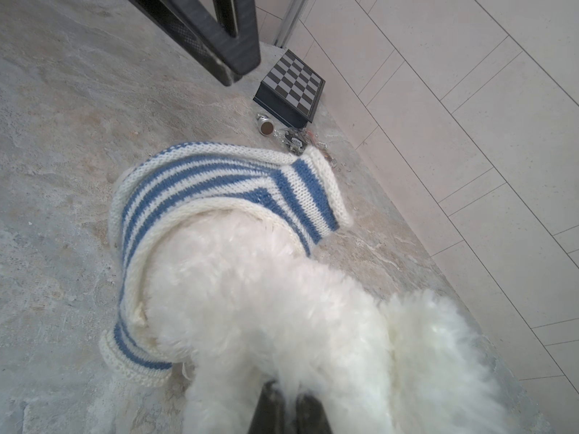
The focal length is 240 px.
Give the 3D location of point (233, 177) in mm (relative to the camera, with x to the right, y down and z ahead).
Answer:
(-27, -17, 119)

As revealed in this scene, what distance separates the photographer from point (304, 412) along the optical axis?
6.1cm

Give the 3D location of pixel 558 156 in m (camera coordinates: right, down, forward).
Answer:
(0.482, -0.100, 0.464)

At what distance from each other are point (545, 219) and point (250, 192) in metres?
0.628

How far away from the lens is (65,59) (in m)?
0.320

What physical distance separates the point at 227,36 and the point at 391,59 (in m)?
0.624

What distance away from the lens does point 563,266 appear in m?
0.479

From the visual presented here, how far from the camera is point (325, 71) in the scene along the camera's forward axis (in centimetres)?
73.1

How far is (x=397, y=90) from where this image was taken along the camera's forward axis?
619mm

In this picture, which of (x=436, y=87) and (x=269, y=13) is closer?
(x=436, y=87)

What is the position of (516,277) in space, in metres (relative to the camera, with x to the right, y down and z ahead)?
(0.480, 0.120, 0.526)

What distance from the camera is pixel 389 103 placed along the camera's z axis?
2.081 feet

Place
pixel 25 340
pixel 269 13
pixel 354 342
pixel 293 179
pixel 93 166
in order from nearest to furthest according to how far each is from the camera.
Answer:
pixel 354 342
pixel 293 179
pixel 25 340
pixel 93 166
pixel 269 13

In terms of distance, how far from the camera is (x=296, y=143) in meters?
0.474

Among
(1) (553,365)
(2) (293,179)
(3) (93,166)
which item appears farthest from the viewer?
(1) (553,365)

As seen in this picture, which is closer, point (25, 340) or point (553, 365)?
point (25, 340)

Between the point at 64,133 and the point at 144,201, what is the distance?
25.3 centimetres

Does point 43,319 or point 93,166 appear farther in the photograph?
point 93,166

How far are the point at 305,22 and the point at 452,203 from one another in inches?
24.34

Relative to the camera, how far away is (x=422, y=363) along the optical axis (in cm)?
8.0

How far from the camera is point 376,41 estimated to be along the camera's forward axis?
0.631 metres

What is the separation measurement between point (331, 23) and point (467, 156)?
0.478m

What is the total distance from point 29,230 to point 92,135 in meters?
0.127
